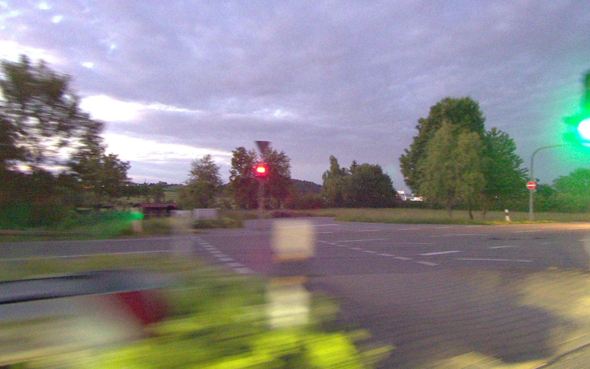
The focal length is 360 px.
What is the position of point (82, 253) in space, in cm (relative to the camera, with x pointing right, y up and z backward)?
(-542, -169, -900)

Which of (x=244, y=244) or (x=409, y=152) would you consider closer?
(x=244, y=244)

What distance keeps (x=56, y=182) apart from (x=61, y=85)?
389cm

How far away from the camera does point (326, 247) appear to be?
10.7 meters

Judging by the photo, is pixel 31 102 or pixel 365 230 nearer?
pixel 31 102

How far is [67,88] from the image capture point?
51.7 ft

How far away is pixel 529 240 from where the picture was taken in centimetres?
1340

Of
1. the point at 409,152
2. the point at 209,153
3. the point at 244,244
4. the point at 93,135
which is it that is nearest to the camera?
the point at 244,244

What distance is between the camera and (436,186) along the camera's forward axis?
3144cm

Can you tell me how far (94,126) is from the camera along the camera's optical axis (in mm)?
15557

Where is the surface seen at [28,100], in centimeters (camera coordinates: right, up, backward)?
(-1006, 305, -1334)

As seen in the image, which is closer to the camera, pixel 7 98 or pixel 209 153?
pixel 7 98

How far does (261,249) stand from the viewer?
33.5 ft

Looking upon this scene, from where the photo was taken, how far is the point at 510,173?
34.1 metres

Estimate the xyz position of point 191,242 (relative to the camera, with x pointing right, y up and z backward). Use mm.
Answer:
(-3483, -1865, -12004)

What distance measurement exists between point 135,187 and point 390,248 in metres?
60.4

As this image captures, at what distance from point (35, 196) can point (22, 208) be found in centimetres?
72

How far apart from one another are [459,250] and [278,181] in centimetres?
6975

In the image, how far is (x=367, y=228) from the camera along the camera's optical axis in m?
18.8

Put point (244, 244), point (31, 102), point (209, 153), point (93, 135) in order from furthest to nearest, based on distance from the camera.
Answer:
point (209, 153) > point (93, 135) > point (31, 102) > point (244, 244)

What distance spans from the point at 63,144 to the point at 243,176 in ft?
213

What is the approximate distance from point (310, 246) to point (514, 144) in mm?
32150

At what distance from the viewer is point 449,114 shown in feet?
120
